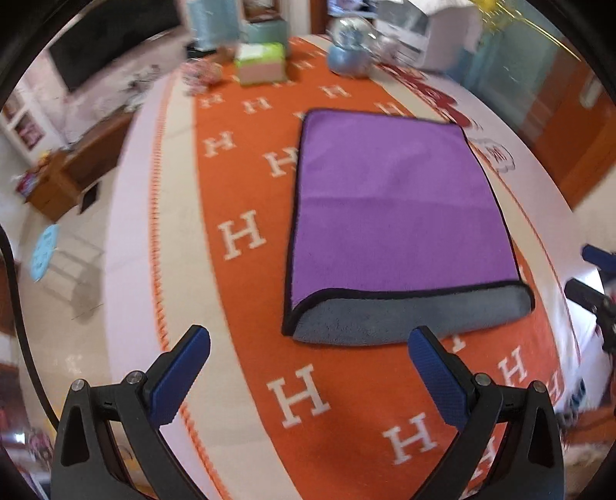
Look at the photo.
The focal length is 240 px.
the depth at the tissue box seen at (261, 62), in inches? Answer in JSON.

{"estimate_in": 13.6}

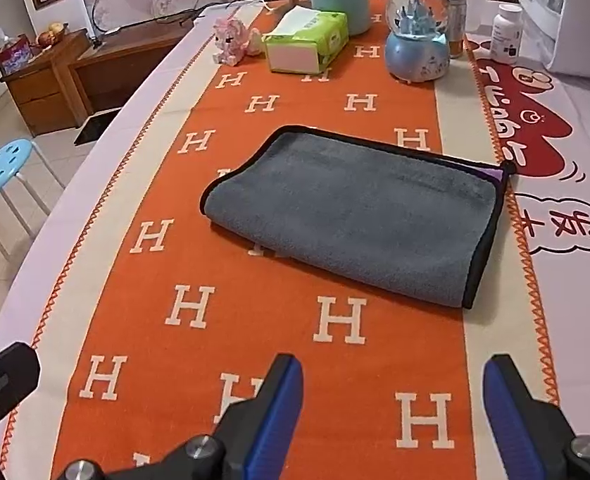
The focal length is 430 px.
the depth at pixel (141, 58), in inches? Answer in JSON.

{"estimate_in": 83.7}

